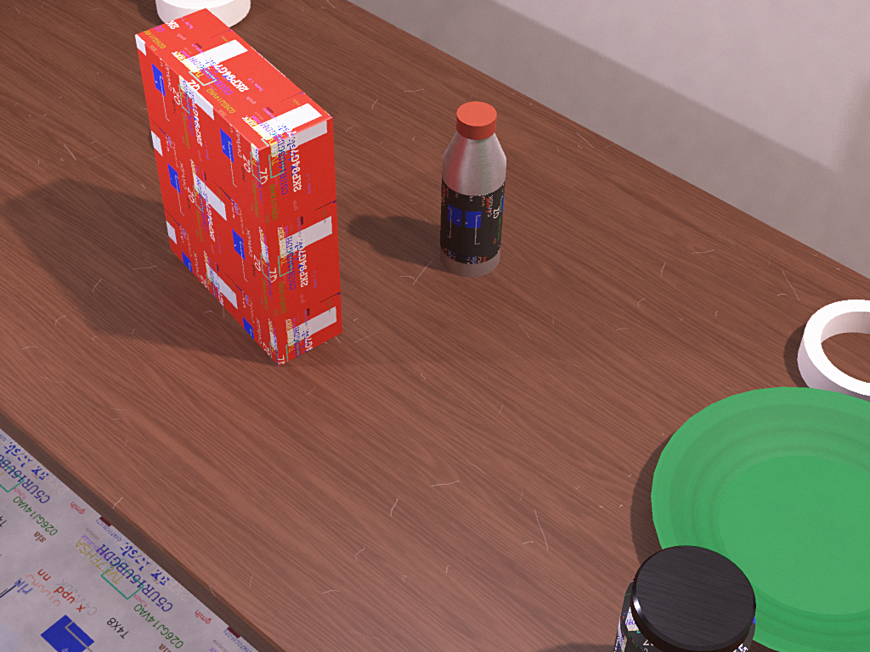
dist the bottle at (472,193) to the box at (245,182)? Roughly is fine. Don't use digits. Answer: one hundred ninety-seven millimetres
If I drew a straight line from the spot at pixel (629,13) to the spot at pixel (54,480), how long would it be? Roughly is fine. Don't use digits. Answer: nine hundred fifty-seven millimetres
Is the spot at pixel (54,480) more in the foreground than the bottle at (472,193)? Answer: no
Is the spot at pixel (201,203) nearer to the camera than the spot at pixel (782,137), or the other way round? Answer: the spot at pixel (201,203)
